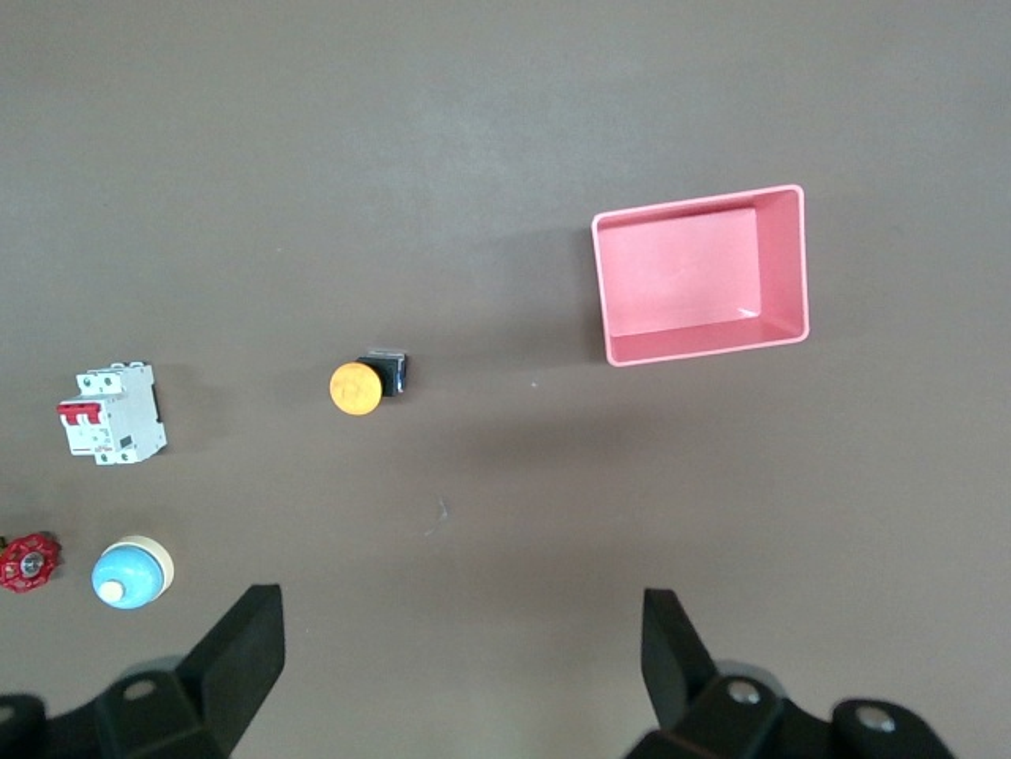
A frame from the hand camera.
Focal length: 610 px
Operator: Reply with right or left: which side of the pink box at pixel column 703, row 275 is the yellow button on in the image?
Robot: Left.
Operator: Is the yellow button less than 2 cm in width? Yes or no?
Robot: No.
